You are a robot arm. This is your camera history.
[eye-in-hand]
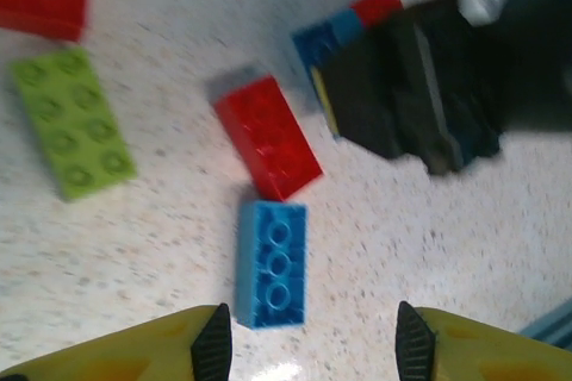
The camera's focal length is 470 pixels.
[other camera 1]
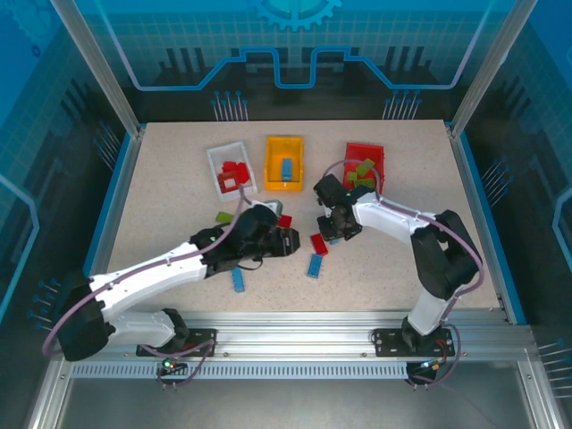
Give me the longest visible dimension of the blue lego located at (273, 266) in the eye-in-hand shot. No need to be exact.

0.06 metres

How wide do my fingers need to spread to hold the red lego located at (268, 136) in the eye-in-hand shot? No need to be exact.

0.04 metres

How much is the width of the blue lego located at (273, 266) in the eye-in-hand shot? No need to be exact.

0.04 metres

